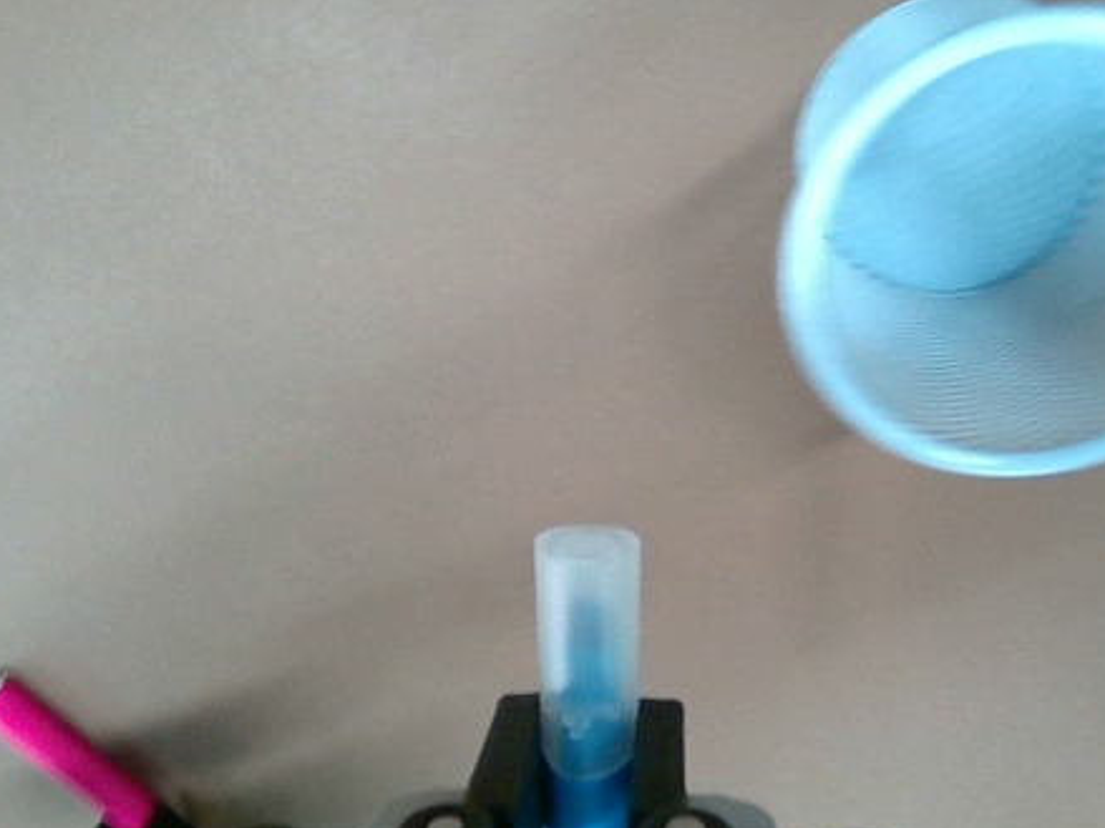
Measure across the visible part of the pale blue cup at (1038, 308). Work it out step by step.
Actual size ≈ 9.0 cm
Opposite edges: (1018, 476), (1075, 4)
Size in the image = √((1075 − 1018)² + (476 − 4)²) = 475 px
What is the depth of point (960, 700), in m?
0.35
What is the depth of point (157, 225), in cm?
30.1
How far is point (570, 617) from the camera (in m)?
0.14
